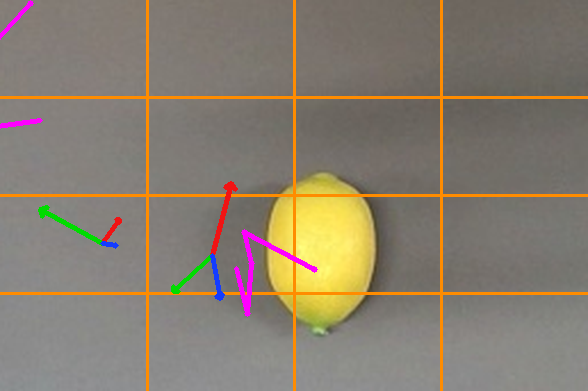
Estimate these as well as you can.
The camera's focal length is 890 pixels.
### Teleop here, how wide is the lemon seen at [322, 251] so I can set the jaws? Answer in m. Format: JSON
{"estimate_m": 0.063}

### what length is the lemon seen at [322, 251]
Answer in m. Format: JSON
{"estimate_m": 0.090}

